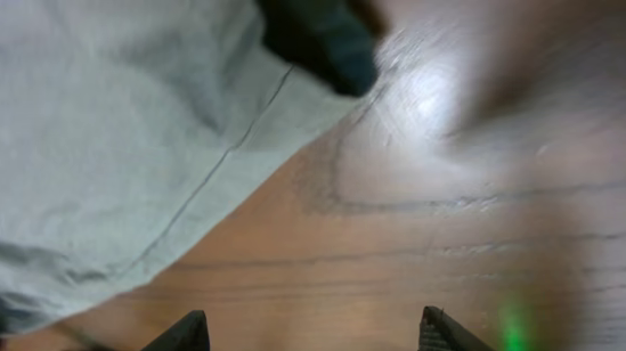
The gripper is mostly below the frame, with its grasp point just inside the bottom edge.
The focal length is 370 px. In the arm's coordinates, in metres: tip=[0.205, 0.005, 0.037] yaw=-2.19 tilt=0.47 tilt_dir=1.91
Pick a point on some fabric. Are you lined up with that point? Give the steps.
Fabric: at (130, 113)
Going straight down, the gripper lands at: (353, 202)
Offset right in the picture ≈ -0.075 m
Offset up in the picture ≈ 0.026 m
Picture right, in the arm's axes = (cos(yaw), sin(yaw)) = (cos(-2.19), sin(-2.19)) = (-0.580, -0.814)
Picture up, in the arm's axes = (-sin(yaw), cos(yaw)) = (0.814, -0.580)
Move = offset right * picture right + offset up * picture up = -0.075 * (-0.580, -0.814) + 0.026 * (0.814, -0.580) = (0.065, 0.046) m
Goal = tip + move = (0.205, 0.005) + (0.065, 0.046) = (0.270, 0.051) m
Length of the move = sqrt(0.065^2 + 0.046^2) = 0.080 m
Lined up (within 0.02 m)? 0.080 >= 0.02, so no
